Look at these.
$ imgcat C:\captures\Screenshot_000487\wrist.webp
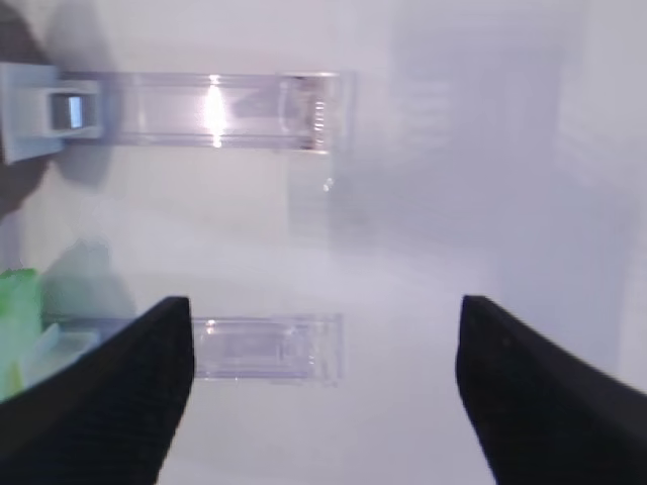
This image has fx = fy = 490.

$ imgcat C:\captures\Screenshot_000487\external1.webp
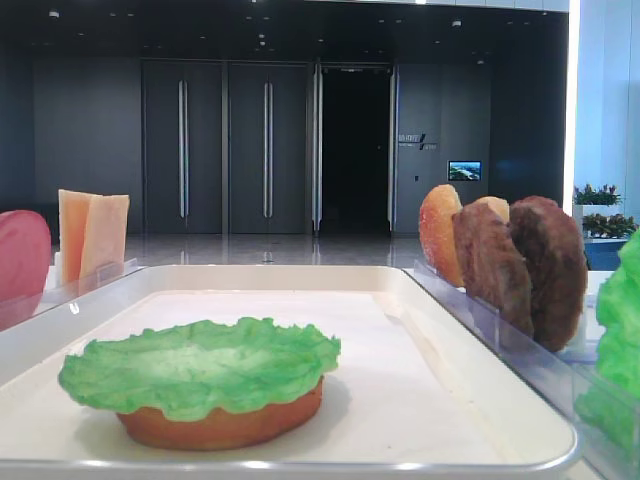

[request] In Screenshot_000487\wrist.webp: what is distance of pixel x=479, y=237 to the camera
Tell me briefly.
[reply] It's 9.7 inches away.
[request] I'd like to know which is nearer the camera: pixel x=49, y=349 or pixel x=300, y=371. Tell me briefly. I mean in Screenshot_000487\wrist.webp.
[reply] That's pixel x=49, y=349.
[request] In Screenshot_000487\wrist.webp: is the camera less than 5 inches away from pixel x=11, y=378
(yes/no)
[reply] no
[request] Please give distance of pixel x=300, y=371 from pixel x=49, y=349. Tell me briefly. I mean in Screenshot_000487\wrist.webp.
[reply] It's about 4.8 inches.
